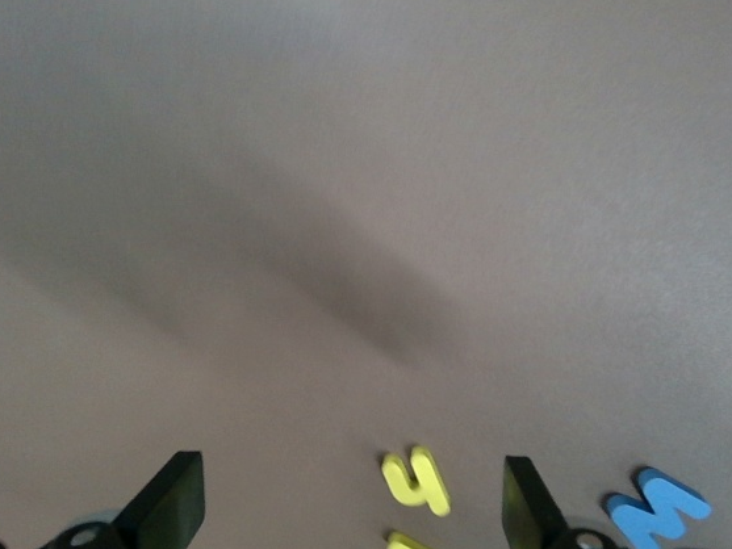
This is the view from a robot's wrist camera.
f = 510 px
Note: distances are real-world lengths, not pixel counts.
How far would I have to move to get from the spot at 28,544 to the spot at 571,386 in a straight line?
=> ~11.8 in
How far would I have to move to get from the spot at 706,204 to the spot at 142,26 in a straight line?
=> ~9.3 in
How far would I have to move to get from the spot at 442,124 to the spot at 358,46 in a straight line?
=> ~1.7 in
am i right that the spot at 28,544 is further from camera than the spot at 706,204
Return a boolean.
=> True
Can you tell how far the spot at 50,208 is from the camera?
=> ~9.2 in
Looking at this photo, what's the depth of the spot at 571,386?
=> ~8.7 in
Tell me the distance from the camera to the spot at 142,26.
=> ~8.2 in
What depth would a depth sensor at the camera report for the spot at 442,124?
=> ~8.0 in
